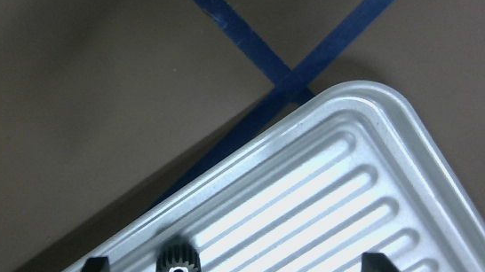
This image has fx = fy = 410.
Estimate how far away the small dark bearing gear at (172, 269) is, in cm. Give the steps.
True size ≈ 2.1 cm
Edge pixels: (155, 271), (200, 266)
Size in pixels = √((200 - 155)² + (271 - 266)²) = 45 px
Distance from the camera = focal length × true size / size in pixels = 410 × 2.1 / 45 = 19.1 cm
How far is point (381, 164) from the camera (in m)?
0.194
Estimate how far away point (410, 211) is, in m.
0.199
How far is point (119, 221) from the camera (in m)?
0.202
